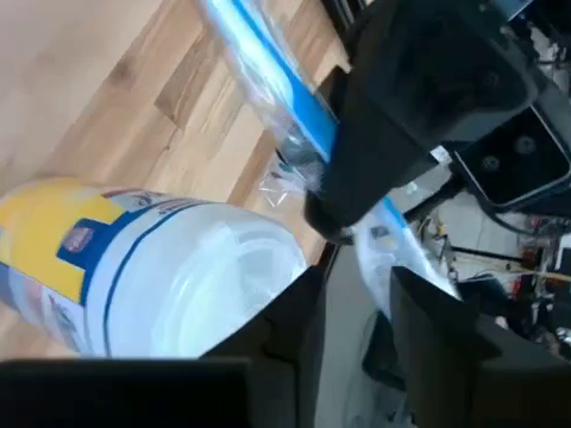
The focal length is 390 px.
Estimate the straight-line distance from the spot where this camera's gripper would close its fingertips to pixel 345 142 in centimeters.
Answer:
4.2

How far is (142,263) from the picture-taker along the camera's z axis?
168mm

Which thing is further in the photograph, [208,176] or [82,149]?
[208,176]

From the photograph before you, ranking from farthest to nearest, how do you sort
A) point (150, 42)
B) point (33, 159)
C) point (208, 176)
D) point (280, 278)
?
point (208, 176)
point (150, 42)
point (33, 159)
point (280, 278)

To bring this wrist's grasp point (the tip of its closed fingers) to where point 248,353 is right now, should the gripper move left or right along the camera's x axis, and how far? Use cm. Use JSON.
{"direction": "left", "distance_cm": 2.7}

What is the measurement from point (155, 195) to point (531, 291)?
3.688m

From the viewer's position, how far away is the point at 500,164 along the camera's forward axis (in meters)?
0.175

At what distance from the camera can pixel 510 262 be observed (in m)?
3.533

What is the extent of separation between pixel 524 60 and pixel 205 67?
0.344m

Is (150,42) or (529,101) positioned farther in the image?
(150,42)

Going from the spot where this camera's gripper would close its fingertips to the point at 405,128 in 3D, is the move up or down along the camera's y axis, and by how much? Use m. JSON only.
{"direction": "up", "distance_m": 0.045}

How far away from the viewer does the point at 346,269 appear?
2514 millimetres

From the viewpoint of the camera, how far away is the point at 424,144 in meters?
0.117

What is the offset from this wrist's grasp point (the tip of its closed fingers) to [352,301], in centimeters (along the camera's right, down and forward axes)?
(44.6, 58.3, 252.3)

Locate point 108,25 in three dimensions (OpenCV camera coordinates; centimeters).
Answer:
(-14.3, -15.4, 32.9)

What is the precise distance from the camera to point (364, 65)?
122mm

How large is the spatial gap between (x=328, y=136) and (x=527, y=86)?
0.218 feet

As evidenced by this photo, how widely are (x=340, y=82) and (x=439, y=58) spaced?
39 millimetres

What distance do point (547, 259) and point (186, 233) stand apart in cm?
389.7

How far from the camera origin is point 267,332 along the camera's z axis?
6.7cm

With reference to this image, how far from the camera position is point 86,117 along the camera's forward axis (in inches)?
12.82

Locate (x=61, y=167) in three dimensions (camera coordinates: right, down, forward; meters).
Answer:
(-0.173, -0.037, 0.317)

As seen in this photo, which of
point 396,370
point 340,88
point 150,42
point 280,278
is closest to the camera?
point 340,88

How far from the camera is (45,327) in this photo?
0.226m

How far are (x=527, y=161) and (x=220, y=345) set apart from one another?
0.166 m

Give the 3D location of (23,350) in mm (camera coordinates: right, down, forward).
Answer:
(-201, 105, 316)
